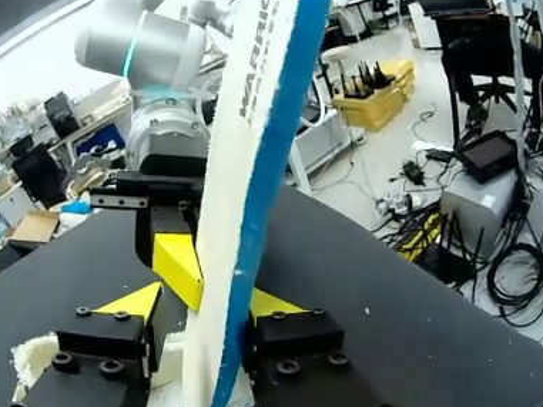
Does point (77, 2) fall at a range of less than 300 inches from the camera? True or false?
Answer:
true
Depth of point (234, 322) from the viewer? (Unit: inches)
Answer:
3 inches
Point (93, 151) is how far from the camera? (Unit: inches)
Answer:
56 inches
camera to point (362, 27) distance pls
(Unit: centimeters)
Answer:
517 centimeters
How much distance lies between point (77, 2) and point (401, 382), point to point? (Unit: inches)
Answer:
190 inches
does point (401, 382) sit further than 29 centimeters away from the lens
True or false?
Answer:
false
